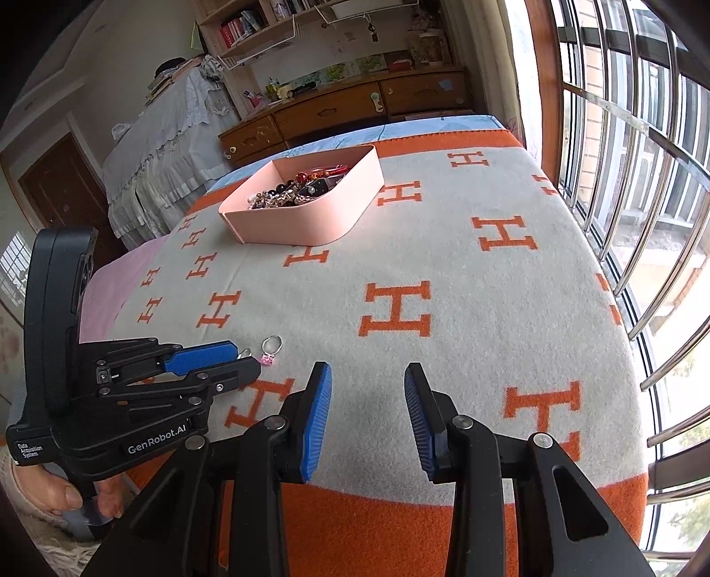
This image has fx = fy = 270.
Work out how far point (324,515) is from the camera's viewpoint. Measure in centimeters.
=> ~11.2 centimeters
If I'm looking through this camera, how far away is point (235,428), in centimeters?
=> ~15.7 centimeters
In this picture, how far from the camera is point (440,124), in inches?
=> ~15.5 inches
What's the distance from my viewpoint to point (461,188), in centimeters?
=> ~24.8 centimeters
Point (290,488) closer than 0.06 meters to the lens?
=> No
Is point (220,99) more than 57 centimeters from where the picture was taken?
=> Yes
